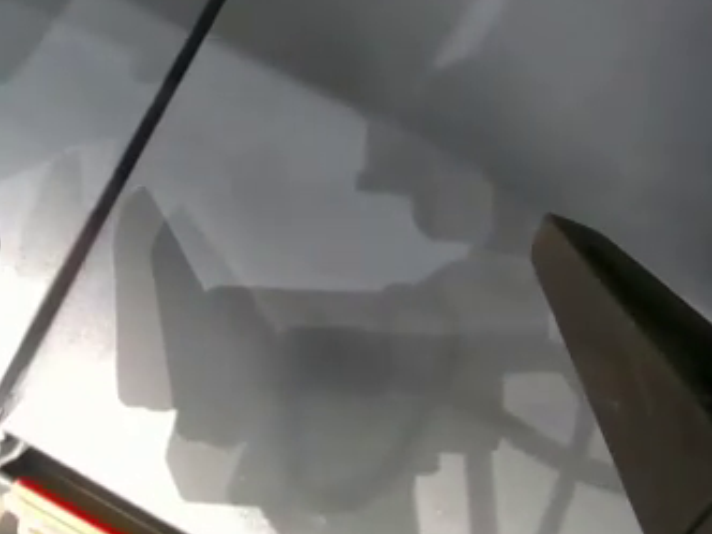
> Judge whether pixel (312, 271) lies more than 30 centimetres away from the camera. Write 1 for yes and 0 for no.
0
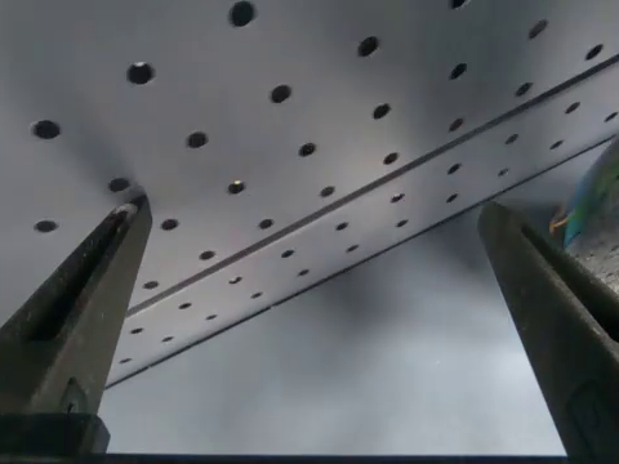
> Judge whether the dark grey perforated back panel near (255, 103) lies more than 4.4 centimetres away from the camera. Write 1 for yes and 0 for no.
1
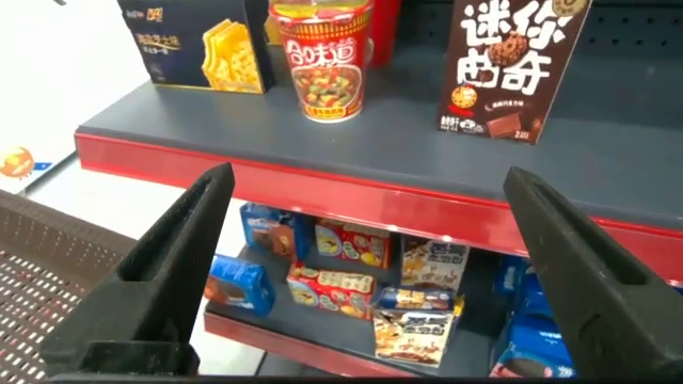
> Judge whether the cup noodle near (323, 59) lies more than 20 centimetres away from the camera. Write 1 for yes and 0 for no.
1
